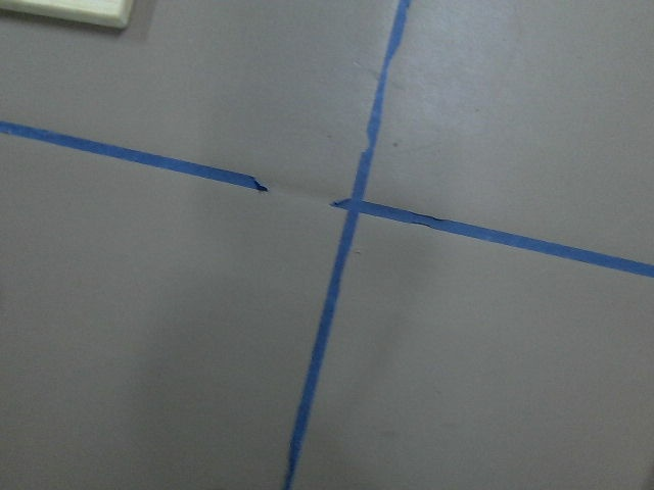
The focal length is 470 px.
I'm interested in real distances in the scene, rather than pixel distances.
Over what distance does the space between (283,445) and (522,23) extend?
0.400 m

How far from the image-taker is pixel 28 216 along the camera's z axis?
1.265 feet

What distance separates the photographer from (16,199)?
387 mm

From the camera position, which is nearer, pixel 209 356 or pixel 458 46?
pixel 209 356

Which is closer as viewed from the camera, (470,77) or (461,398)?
(461,398)

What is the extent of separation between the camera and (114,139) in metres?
0.392

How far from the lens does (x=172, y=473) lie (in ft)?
1.200

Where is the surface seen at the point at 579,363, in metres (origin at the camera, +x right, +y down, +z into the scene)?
(0.199, 0.096, 0.374)

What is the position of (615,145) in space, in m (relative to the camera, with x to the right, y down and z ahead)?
(0.238, -0.081, 0.391)

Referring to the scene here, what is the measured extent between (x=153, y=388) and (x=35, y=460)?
0.107 m

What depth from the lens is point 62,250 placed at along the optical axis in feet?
1.255

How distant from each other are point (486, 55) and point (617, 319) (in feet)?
0.791

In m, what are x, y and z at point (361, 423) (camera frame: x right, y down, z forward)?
(0.026, 0.141, 0.369)

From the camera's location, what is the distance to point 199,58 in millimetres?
398

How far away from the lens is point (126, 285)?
38.0 centimetres

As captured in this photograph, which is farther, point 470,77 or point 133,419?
point 470,77

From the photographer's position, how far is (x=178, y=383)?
37.2cm

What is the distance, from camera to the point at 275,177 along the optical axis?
388 millimetres

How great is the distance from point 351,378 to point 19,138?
1.105 feet

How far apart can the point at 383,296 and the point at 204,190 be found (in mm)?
169

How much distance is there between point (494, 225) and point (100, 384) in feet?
1.113
